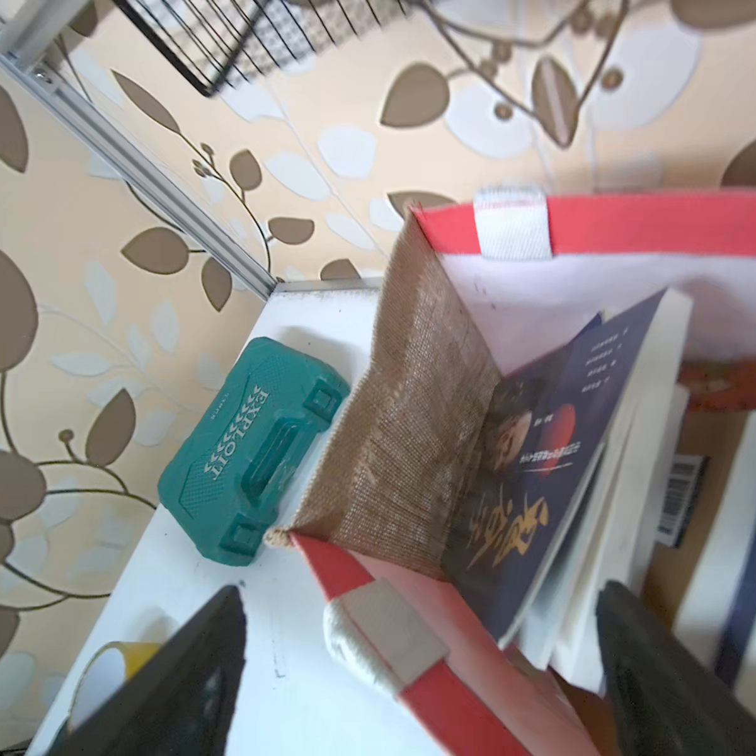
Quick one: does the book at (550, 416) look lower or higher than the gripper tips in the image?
higher

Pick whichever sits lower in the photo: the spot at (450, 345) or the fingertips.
the fingertips

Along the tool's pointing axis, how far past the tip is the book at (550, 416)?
roughly 13.9 centimetres

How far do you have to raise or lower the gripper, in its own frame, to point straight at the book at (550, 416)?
down: 3.9 centimetres

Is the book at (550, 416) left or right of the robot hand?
right

